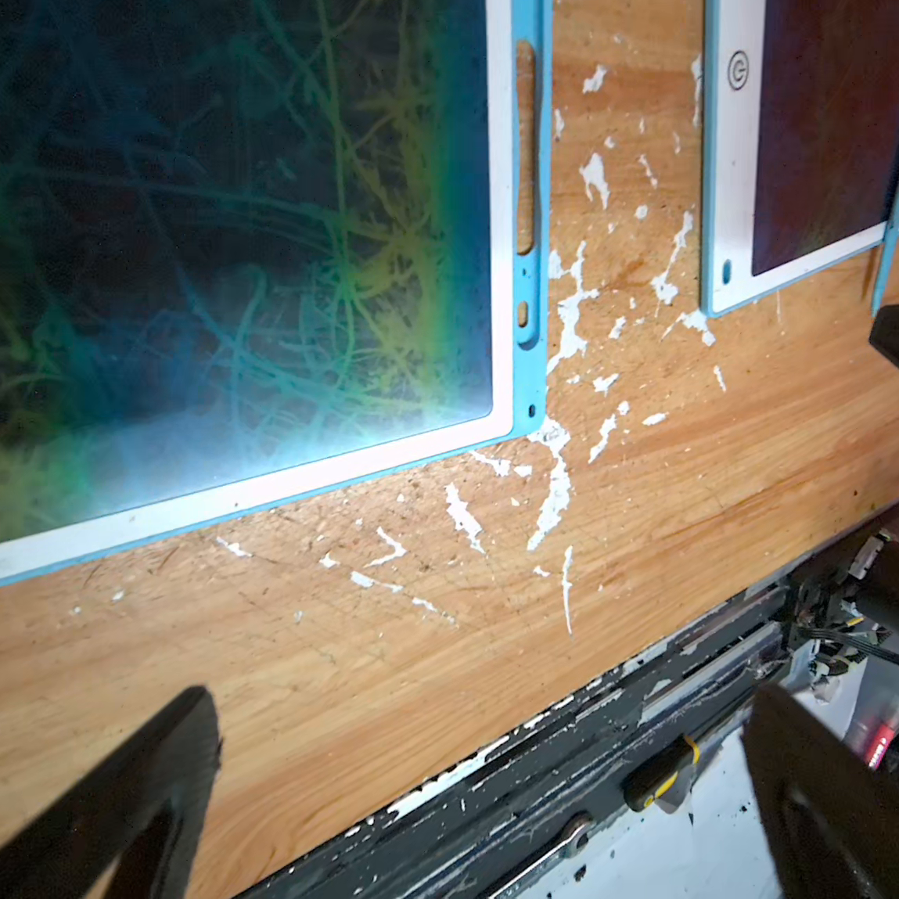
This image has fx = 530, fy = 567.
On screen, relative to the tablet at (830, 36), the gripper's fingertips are lower.
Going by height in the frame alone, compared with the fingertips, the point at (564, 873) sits lower.
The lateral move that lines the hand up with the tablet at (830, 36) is 15.7cm to the right.
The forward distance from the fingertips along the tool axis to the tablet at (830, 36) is 21.8cm.
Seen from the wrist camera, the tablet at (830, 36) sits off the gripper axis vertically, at 12.5cm up.
